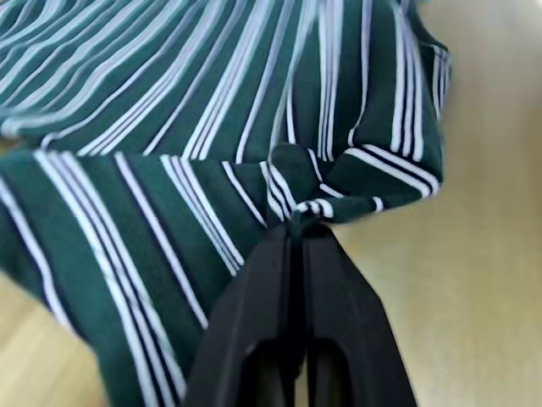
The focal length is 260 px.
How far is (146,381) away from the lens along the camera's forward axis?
11.3cm

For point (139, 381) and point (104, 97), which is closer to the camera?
point (139, 381)

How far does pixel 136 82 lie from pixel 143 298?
0.490 ft

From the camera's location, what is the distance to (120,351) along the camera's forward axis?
0.117 metres

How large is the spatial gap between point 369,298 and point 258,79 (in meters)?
0.157

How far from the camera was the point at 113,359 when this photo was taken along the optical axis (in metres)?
0.117

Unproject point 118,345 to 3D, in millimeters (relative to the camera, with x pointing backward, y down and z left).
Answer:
(-117, 58, 72)

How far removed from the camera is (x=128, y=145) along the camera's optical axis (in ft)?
0.513

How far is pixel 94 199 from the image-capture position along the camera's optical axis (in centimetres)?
14.1

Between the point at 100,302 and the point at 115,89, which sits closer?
the point at 100,302

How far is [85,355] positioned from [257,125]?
0.150 m

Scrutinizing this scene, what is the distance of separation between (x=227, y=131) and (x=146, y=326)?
114 mm

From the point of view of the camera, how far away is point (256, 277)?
6.6cm

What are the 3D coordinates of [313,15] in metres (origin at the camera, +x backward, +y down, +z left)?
(-0.177, -0.139, -0.026)

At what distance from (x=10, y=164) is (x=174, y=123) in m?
0.093

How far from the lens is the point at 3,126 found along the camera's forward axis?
0.161 meters

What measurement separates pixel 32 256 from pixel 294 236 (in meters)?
0.144

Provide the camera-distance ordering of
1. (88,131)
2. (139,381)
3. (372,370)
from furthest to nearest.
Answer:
1. (88,131)
2. (139,381)
3. (372,370)

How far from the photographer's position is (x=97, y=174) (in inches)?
5.77

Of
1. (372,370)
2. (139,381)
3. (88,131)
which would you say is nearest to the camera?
(372,370)

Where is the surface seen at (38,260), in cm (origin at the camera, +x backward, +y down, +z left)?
(-13.2, 2.2, 12.3)

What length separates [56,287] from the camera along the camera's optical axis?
129mm

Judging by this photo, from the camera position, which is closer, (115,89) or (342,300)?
(342,300)
